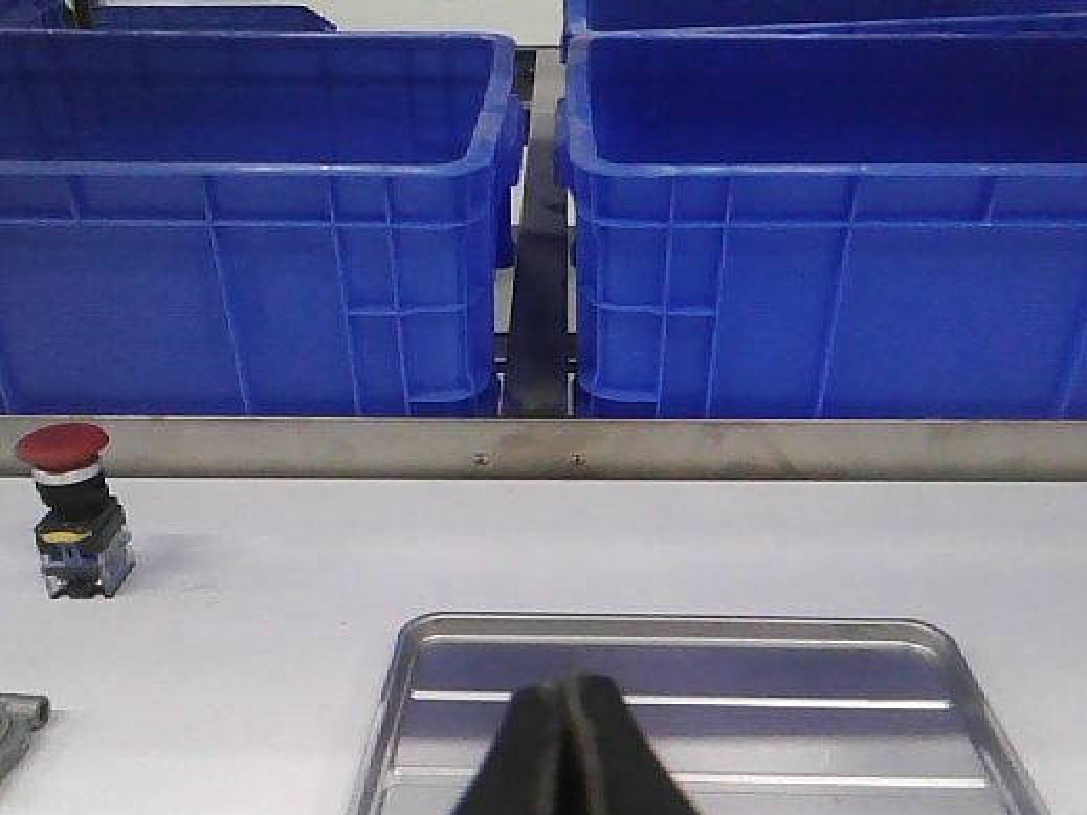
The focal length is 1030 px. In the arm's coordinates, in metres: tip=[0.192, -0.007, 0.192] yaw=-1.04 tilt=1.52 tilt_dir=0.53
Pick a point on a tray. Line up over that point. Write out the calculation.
Tray: at (721, 786)
Where the gripper would land: below the picture
Offset right in the picture ≈ 0.058 m
Offset up in the picture ≈ 0.202 m
Picture right, in the arm's axes = (cos(yaw), sin(yaw)) = (cos(-1.04), sin(-1.04)) = (0.506, -0.862)
Picture up, in the arm's axes = (-sin(yaw), cos(yaw)) = (0.862, 0.506)
Move = offset right × picture right + offset up × picture up = 0.058 × (0.506, -0.862) + 0.202 × (0.862, 0.506) = (0.203, 0.052) m
New position = tip + move = (0.192, -0.007) + (0.203, 0.052) = (0.395, 0.045) m
Length of the move = √(0.203² + 0.052²) = 0.210 m
Lined up already (within 0.02 m)? 0.210 ≥ 0.02, so no
